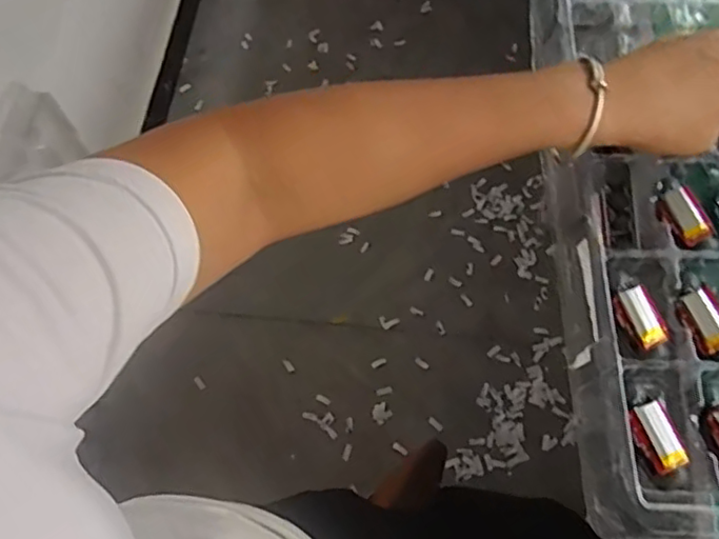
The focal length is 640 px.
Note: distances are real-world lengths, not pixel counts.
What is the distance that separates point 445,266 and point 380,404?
0.291 metres

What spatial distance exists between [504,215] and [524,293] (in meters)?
0.171

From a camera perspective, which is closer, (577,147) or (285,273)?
(577,147)

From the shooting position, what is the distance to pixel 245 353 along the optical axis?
1.134 meters

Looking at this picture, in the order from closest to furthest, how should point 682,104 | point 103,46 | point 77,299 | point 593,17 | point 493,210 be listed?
point 77,299 → point 682,104 → point 593,17 → point 103,46 → point 493,210

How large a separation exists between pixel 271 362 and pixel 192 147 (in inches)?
34.18

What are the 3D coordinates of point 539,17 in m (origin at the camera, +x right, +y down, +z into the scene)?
(0.140, -0.197, 0.496)

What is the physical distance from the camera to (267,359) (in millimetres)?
1134

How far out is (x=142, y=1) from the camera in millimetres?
1107

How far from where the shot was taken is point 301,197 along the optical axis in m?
0.327

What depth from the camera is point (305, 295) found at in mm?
1173

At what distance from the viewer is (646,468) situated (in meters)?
0.350

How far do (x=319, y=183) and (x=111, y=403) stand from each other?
887mm

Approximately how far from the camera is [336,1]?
1.503 meters

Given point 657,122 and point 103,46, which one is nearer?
point 657,122

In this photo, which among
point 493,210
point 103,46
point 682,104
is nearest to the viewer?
point 682,104

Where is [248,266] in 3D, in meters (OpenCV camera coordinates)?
(-0.201, -0.005, 1.154)

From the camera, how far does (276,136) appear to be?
31.3cm

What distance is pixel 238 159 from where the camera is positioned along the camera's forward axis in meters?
0.306

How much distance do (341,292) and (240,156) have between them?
884 millimetres

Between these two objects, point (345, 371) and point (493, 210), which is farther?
point (493, 210)

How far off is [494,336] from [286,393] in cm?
38.6

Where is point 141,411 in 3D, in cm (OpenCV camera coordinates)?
(-37.3, 24.2, 108.8)
